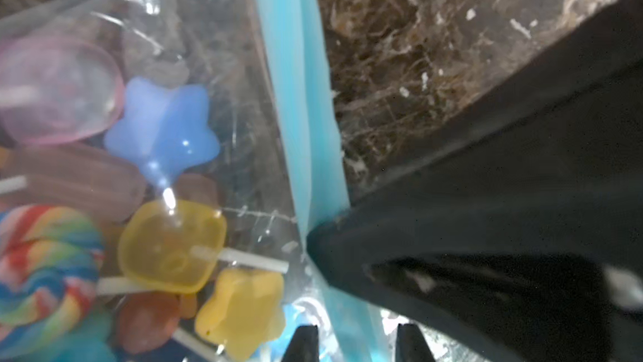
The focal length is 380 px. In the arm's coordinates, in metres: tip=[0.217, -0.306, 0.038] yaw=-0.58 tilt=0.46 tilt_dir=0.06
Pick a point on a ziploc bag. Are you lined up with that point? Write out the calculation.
Ziploc bag: at (72, 293)
Where the gripper would land: (345, 325)
Gap right in the picture ≈ -0.059 m
Gap up in the picture ≈ 0.024 m
Picture right, in the arm's axes = (cos(yaw), sin(yaw)) = (cos(-0.58), sin(-0.58)) = (0.836, -0.548)
Picture up, in the arm's axes = (-sin(yaw), cos(yaw)) = (0.548, 0.836)
Move = gap right × picture right + gap up × picture up = -0.059 × (0.836, -0.548) + 0.024 × (0.548, 0.836) = (-0.036, 0.052) m
Goal = tip + move = (0.217, -0.306) + (-0.036, 0.052) = (0.181, -0.254) m
Length of the move = √((-0.036)² + 0.052²) = 0.063 m
Lined up (within 0.02 m)? 0.063 ≥ 0.02, so no
